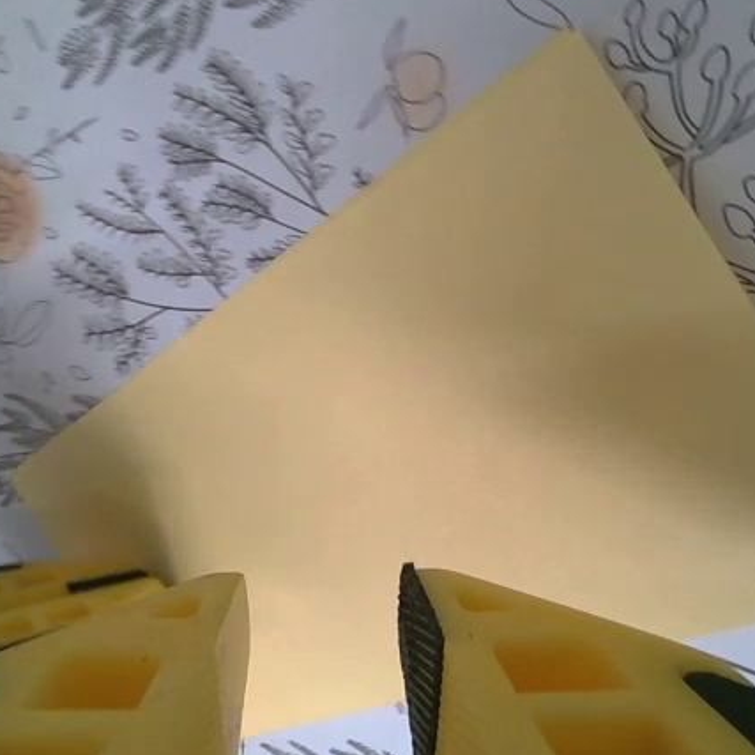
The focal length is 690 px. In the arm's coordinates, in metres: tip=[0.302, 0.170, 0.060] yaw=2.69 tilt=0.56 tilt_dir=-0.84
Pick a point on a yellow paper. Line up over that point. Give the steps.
Yellow paper: pixel (510, 375)
Going straight down, the gripper lands at: (453, 467)
Offset right in the image ≈ 0.011 m
Offset up in the image ≈ 0.020 m
Image right, in the arm's axes = (cos(yaw), sin(yaw)) = (cos(2.69), sin(2.69)) = (-0.900, 0.436)
Image up, in the arm's axes = (-sin(yaw), cos(yaw)) = (-0.436, -0.900)
Move = offset right × image right + offset up × image up = 0.011 × (-0.900, 0.436) + 0.020 × (-0.436, -0.900) = (-0.019, -0.013) m
Goal = tip + move = (0.302, 0.170) + (-0.019, -0.013) = (0.283, 0.157) m
Length of the move = √((-0.019)² + (-0.013)²) = 0.023 m
Lined up before moving (within 0.02 m)? 0.023 ≥ 0.02, so no
